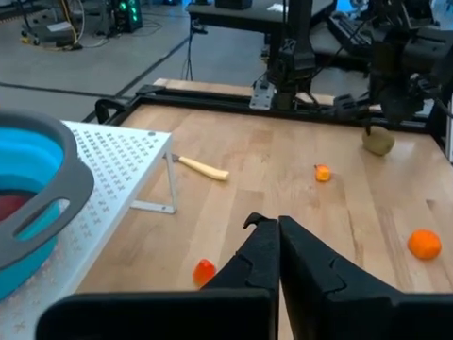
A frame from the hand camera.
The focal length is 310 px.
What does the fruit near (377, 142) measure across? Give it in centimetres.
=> 6.5 centimetres.
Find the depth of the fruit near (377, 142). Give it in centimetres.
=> 63.2 centimetres.
